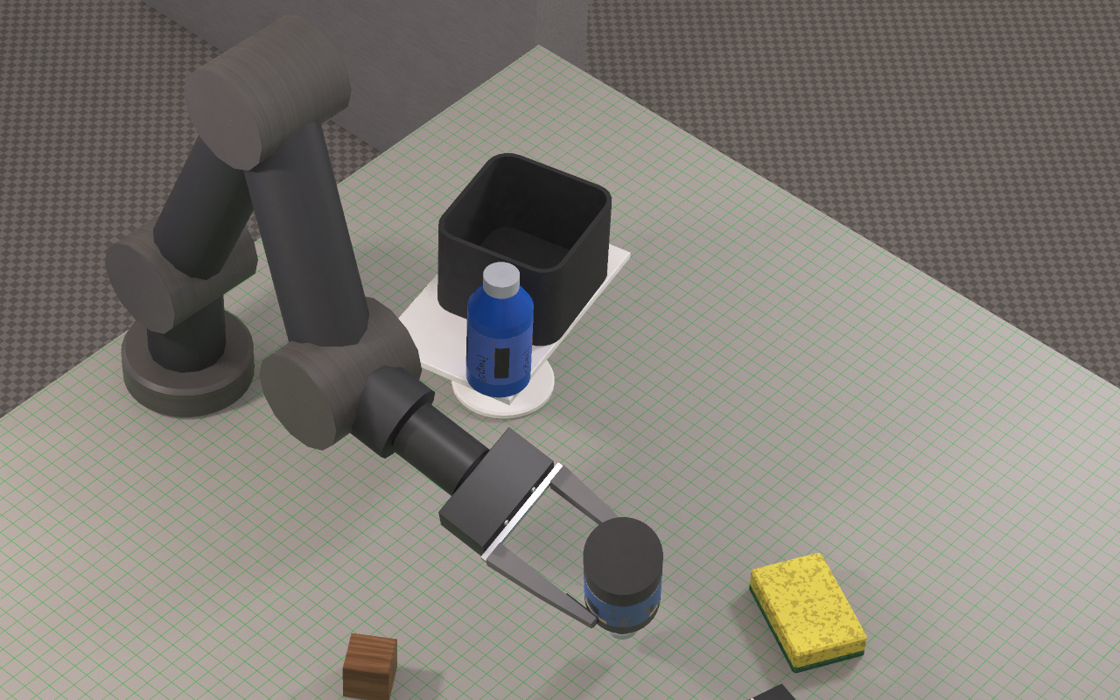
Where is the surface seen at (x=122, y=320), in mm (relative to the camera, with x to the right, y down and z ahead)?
(-540, -36, 3908)

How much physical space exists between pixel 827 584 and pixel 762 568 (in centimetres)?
5.6

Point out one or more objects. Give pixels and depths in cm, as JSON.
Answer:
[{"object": "sponge", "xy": [807, 612], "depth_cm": 260.5}]

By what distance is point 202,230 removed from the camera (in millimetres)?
2600

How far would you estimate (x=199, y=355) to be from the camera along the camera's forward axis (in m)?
2.75

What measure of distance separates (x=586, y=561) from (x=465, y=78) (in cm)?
164.0

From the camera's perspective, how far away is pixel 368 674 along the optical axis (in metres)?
2.53

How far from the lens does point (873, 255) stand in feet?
9.68

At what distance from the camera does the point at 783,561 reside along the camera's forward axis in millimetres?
2677

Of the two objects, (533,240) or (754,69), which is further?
(754,69)

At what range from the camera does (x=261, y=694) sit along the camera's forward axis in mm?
2555

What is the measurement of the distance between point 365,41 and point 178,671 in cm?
160.5

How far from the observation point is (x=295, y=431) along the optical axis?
99.97 inches

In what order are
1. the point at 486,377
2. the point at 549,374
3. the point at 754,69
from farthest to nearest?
the point at 754,69 → the point at 549,374 → the point at 486,377

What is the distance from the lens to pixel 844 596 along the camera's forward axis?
2622 millimetres

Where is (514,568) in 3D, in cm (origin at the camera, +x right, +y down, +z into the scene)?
(-3.5, 17.1, 247.8)

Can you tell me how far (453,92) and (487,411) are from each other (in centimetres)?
124.3

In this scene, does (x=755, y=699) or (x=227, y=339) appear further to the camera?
(x=227, y=339)
